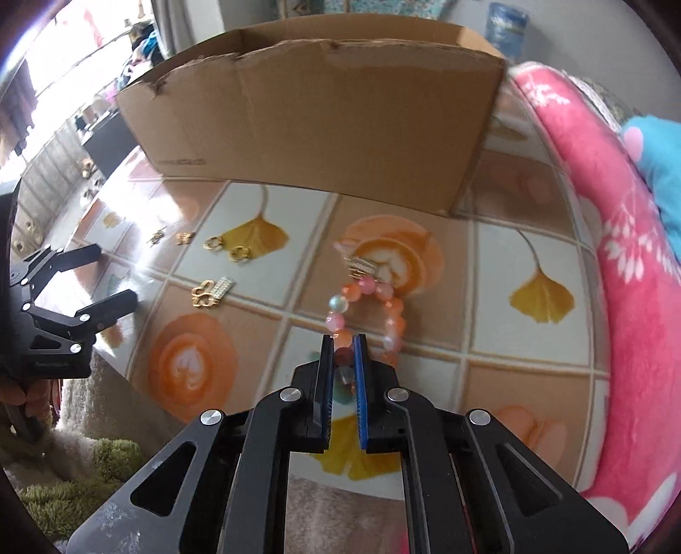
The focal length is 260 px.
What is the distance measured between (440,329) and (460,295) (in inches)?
0.94

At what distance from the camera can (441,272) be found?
0.15 meters

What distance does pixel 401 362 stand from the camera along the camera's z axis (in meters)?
0.12

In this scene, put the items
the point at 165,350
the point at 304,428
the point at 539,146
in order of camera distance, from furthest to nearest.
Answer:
1. the point at 539,146
2. the point at 165,350
3. the point at 304,428

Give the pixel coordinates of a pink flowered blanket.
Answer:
(617, 264)

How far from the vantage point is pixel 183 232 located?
17.1 cm

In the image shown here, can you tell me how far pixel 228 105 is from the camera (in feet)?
0.41

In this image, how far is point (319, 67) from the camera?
0.10 m

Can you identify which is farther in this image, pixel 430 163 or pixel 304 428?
pixel 430 163

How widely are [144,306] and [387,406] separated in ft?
0.56

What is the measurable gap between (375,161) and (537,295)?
0.13 metres

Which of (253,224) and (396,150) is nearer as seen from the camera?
(396,150)

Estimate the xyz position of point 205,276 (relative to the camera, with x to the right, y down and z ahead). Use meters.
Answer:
(-0.092, -0.002, 0.152)

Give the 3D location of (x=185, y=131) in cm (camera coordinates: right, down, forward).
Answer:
(-12.5, -11.5, 14.9)

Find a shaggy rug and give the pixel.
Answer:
(85,469)

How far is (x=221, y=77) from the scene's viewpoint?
104 millimetres

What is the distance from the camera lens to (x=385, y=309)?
0.14 meters

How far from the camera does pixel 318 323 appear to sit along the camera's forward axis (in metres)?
0.14

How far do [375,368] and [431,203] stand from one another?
0.11 m
